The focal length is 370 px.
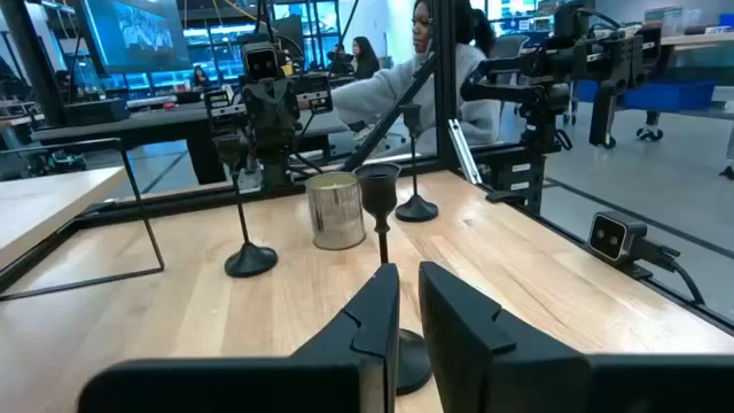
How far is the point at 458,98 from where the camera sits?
0.820 m

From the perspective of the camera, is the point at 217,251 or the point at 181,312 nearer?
the point at 181,312

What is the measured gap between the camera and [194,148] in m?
1.017

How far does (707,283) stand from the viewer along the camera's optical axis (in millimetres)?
1462

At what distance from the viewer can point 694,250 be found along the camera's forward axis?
5.530 feet

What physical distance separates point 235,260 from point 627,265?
0.463 metres

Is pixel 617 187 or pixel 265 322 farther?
pixel 617 187

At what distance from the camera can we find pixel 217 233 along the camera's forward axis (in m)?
0.596

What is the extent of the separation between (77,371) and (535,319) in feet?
1.385

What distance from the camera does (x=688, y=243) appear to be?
1744mm

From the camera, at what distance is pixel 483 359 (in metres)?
0.060

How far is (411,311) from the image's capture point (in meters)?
0.370

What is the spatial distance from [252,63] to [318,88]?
0.101 meters

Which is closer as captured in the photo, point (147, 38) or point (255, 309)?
point (255, 309)

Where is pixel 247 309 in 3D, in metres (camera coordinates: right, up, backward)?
(-0.133, -0.106, -0.399)

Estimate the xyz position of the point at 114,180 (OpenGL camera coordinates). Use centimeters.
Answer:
(-28.3, 3.3, -40.7)

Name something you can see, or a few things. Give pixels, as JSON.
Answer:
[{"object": "person", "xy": [468, 101]}]

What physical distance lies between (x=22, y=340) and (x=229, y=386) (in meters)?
0.509
